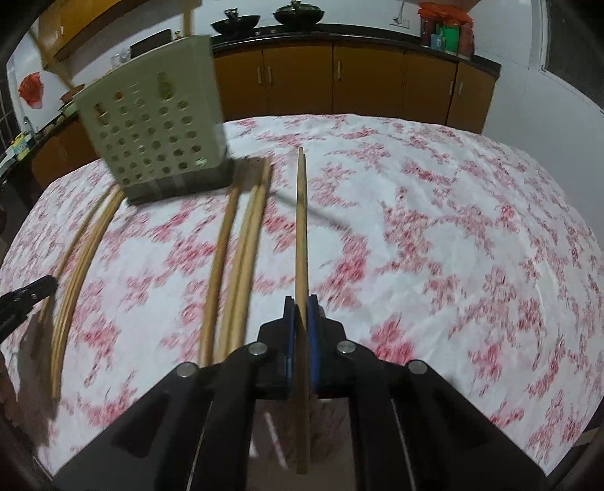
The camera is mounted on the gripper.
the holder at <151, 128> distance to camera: 15 centimeters
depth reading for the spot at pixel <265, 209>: 19 centimeters
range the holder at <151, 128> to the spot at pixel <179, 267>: 12 centimeters
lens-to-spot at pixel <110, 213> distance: 20 centimeters
